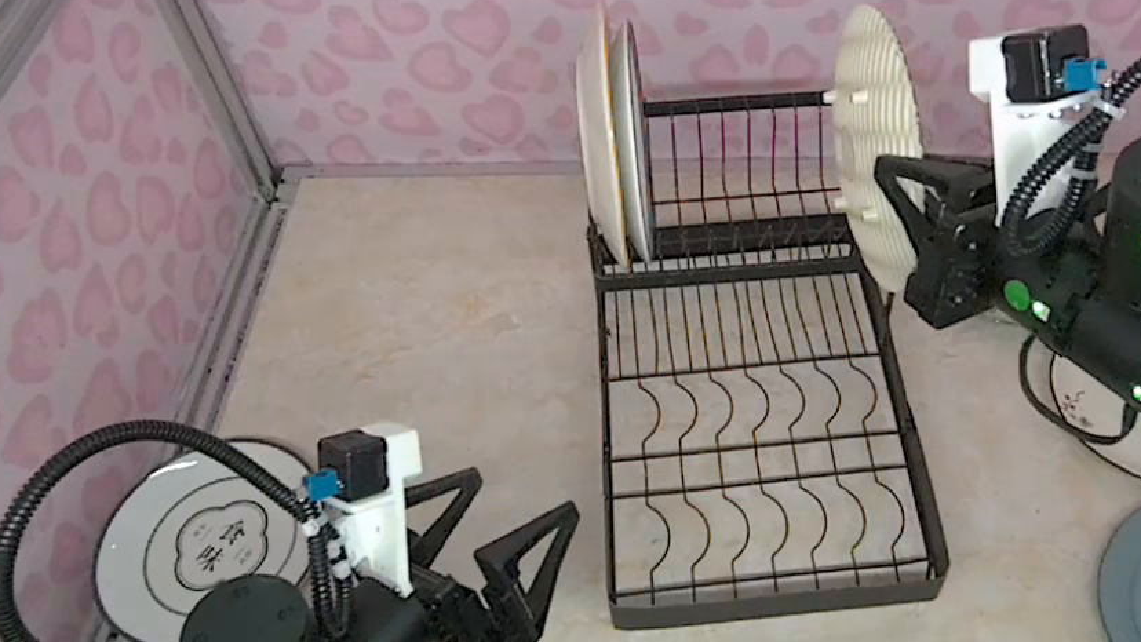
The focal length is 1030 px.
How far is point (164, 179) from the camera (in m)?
1.076
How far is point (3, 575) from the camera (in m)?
0.439
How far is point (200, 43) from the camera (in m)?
1.092
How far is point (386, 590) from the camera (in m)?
0.577
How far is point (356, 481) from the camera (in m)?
0.549
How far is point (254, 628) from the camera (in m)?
0.485
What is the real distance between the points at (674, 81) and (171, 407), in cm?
64.0
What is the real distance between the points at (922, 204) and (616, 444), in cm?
49.3
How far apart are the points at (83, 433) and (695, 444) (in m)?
0.583
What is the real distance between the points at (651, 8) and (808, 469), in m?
0.507
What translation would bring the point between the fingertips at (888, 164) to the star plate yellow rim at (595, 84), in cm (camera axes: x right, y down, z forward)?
-18.0, -6.9, 14.2
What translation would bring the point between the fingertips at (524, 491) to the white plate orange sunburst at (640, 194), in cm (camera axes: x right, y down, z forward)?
5.9, -20.6, 26.0
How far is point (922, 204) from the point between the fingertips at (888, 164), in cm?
3.1
